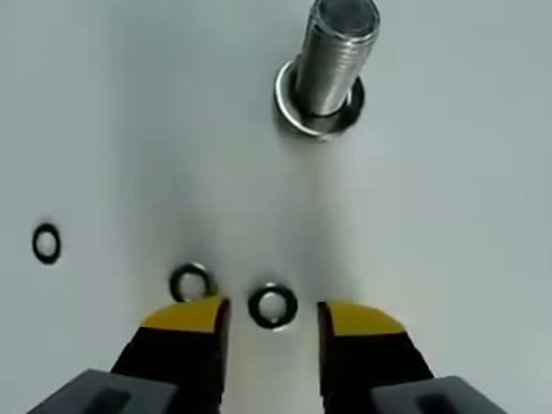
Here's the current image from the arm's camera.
Operator: how far is it the spot at pixel 215,120 to the white table at 500,247
1. 14.5 cm 2. 7.5 cm
Robot: 1.
Operator: From the camera, how far is the white table at 500,247?
1. 13.5 cm 2. 29.6 cm
Robot: 1.
Operator: Which of the spot at pixel 260,193 or the spot at pixel 342,100 is the shorter distance from the camera?
1. the spot at pixel 342,100 2. the spot at pixel 260,193
Robot: 1.
